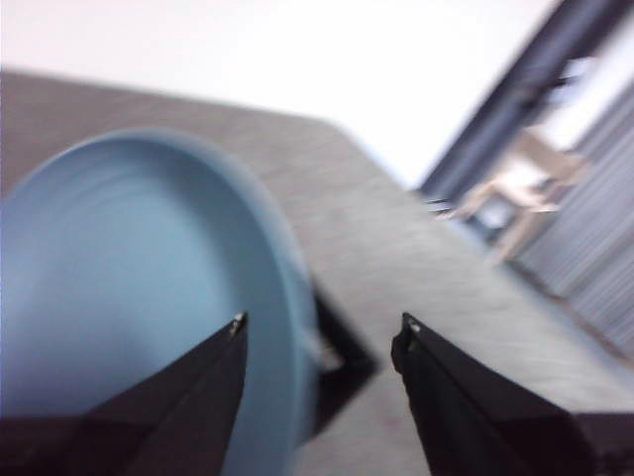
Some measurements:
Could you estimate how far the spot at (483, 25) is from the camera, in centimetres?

That's 106.7 cm.

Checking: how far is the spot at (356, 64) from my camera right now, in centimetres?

87.2 cm or so.

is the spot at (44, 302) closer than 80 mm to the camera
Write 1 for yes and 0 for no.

0

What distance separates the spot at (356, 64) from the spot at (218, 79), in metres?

Roughly 0.304 m in a straight line.

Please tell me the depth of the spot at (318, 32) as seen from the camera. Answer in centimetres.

Estimated at 75.2 cm.

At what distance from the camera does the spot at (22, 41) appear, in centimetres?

Close to 48.2 cm.

